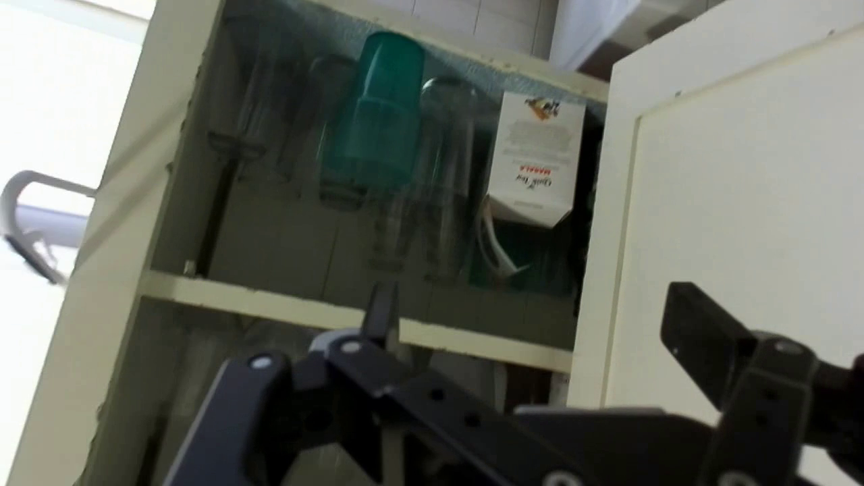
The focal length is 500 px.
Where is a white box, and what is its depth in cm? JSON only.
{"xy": [536, 158], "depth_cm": 55.0}
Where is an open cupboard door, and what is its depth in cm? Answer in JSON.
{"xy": [742, 223], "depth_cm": 34.8}
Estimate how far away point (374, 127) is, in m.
0.477
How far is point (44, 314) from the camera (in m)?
0.640
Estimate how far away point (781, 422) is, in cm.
8.5
